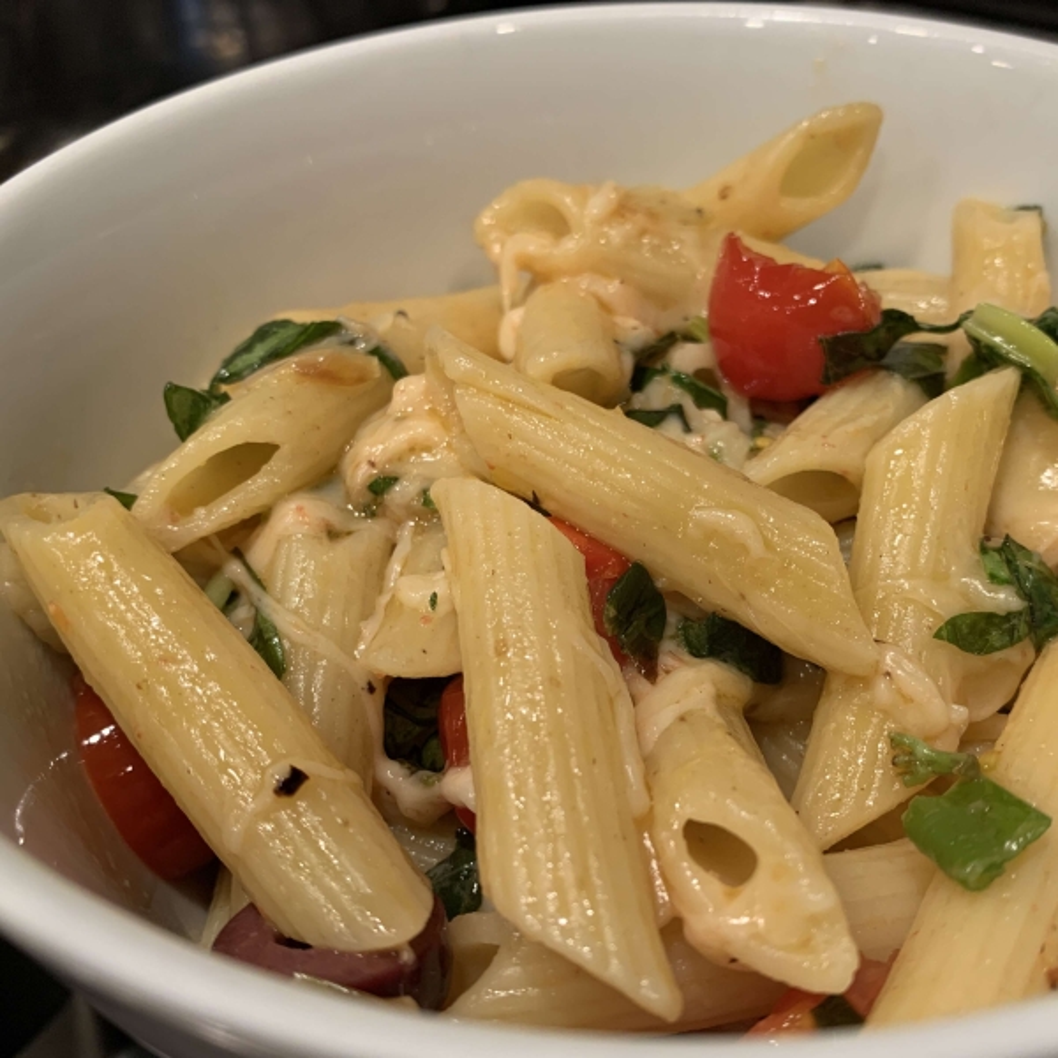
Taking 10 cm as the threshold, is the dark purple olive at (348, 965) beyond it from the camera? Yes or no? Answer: Yes
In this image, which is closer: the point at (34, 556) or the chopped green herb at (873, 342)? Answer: The point at (34, 556)
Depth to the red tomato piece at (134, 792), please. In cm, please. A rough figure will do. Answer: 18 cm
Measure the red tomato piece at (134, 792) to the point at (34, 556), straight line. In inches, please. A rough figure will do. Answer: 1 in
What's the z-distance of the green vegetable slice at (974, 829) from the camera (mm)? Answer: 153 mm
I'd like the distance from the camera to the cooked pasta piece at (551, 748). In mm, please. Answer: 154 mm
